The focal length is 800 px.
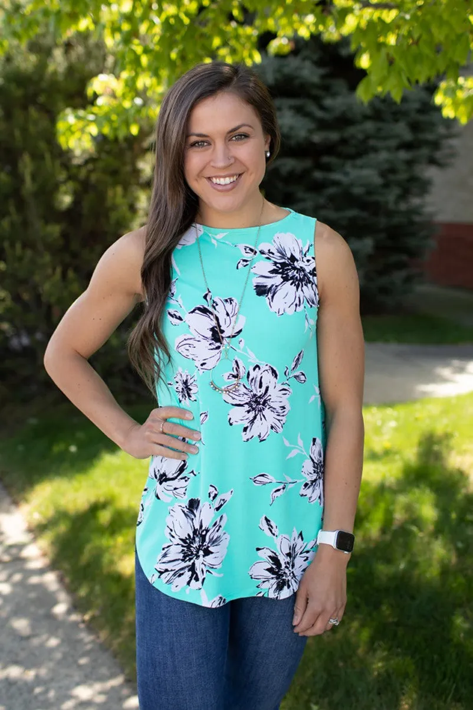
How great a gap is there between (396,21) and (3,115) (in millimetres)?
3662

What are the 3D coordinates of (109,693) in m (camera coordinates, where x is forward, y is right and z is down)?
(3.11, -0.49, 1.31)

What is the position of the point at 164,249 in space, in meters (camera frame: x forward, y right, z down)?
(1.79, -0.16, -0.23)

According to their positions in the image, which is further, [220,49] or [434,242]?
[434,242]

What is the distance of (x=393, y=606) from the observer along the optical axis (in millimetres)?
3418

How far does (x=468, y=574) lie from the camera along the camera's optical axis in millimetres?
3629

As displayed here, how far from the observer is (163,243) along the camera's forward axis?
179 centimetres

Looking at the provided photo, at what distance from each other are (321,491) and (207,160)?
79 centimetres

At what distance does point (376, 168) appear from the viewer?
1048cm

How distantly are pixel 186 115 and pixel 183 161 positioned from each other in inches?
4.3

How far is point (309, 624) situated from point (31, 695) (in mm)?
1793

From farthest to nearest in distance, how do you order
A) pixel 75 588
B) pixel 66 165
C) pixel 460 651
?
pixel 66 165, pixel 75 588, pixel 460 651

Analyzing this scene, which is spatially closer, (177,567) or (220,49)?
(177,567)

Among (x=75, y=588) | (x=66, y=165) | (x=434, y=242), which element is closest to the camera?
(x=75, y=588)

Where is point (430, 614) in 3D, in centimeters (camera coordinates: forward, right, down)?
(332, 81, 108)

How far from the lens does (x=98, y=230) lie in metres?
6.58

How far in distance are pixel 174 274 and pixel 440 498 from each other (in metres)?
3.04

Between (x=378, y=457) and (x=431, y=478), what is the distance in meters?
0.54

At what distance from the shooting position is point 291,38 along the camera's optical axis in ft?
32.7

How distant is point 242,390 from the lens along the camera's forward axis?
5.70ft

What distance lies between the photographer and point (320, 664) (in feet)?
10.0

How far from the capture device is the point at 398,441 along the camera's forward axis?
5398 mm

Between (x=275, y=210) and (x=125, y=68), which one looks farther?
(x=125, y=68)
